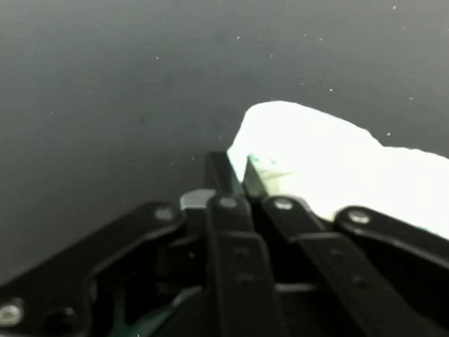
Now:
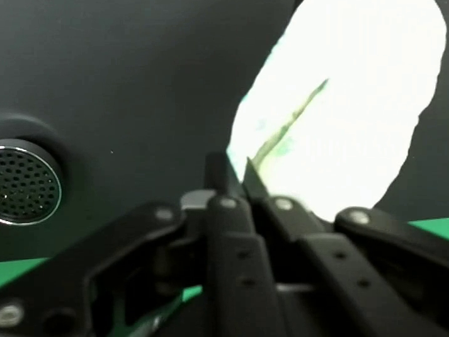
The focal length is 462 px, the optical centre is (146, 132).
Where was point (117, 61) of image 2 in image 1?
hidden
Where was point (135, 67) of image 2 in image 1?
hidden
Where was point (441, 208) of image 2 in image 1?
out of view
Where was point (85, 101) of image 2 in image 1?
hidden
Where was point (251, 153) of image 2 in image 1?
moved
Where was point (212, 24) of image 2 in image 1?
hidden
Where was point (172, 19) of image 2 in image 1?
hidden
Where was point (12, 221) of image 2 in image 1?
out of view
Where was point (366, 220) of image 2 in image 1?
on the gripper
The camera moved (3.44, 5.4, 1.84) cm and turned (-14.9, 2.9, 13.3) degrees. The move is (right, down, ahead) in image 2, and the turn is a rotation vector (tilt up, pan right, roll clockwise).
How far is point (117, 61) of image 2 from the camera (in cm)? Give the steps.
Match in image 1: hidden, so can't triangulate
Estimated depth ≈ 40.5 cm
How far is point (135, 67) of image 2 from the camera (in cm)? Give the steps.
Match in image 1: hidden, so can't triangulate
Estimated depth ≈ 40.8 cm
